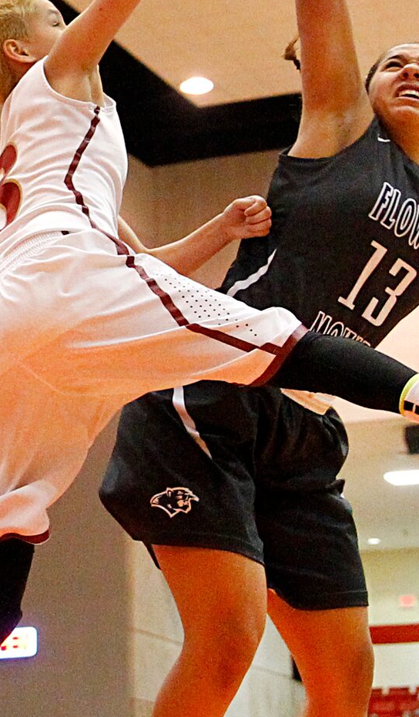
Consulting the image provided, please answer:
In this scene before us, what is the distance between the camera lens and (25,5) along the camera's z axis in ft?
11.9

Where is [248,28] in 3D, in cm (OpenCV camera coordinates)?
(37, -310, 1519)

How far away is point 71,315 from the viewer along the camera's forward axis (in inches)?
117

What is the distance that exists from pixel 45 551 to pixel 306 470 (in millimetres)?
14593

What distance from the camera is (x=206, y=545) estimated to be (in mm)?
3414

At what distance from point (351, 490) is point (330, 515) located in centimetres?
1636

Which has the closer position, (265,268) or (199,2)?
(265,268)

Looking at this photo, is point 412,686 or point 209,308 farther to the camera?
point 412,686

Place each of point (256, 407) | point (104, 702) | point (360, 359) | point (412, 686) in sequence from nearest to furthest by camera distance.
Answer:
point (360, 359) → point (256, 407) → point (104, 702) → point (412, 686)

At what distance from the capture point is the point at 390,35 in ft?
50.2

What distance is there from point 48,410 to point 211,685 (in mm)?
714

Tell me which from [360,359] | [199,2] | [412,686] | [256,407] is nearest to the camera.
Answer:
[360,359]

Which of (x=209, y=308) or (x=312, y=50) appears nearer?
(x=209, y=308)

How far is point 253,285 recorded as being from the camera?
3566mm

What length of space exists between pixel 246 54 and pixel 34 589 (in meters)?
6.43

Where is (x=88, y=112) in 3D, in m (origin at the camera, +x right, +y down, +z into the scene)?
(-0.25, -0.51, 3.35)

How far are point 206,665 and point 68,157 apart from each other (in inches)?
43.3

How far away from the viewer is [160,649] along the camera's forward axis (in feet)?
59.2

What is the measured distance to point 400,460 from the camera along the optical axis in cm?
1790

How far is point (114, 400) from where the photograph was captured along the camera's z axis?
125 inches

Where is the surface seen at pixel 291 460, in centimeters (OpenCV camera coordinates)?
(18, 23, 362)

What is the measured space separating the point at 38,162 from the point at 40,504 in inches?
27.6

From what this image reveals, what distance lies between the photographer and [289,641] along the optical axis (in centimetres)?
369
